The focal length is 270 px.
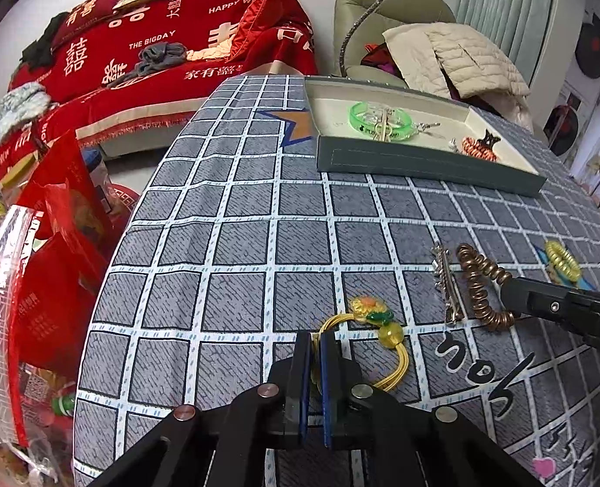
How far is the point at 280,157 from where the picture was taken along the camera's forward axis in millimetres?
239

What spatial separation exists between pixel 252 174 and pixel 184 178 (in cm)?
6.2

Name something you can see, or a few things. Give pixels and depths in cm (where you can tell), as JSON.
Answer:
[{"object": "yellow cord bracelet", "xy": [370, 320]}, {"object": "desk", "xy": [227, 233], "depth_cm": 17.7}]

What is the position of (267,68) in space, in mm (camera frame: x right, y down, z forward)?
(-123, -626, 802)

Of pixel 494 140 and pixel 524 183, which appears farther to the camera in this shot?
pixel 494 140

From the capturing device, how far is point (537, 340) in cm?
12.4

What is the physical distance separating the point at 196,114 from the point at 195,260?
0.793 ft

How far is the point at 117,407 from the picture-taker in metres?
0.10

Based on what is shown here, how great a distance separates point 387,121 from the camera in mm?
262

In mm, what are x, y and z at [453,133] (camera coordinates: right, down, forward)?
(222, -169, 326)

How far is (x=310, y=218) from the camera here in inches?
7.34

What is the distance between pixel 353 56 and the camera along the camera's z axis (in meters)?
0.92

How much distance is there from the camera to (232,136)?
26.6 cm

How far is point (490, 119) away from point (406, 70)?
1.179 feet

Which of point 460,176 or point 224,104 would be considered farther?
point 224,104

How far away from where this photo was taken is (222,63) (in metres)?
0.90

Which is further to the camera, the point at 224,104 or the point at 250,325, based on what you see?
the point at 224,104

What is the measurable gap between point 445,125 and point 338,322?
1.217 ft
